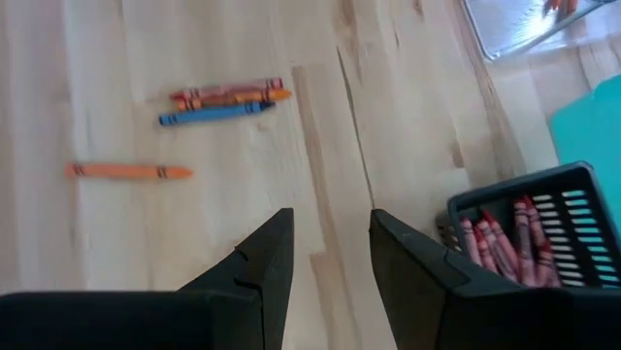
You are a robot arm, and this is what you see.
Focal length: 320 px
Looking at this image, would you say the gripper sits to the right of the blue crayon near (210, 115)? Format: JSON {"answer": true}
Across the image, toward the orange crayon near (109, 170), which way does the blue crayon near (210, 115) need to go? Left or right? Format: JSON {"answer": "left"}
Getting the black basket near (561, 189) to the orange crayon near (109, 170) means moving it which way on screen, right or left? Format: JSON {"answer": "left"}
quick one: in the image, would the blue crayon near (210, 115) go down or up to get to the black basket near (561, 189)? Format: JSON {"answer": "down"}
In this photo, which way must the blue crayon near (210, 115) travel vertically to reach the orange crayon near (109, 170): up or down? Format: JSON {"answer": "down"}
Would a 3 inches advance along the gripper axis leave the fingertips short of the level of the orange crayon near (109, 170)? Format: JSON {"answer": true}
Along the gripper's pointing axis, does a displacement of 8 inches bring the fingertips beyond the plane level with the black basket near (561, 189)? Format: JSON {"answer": true}
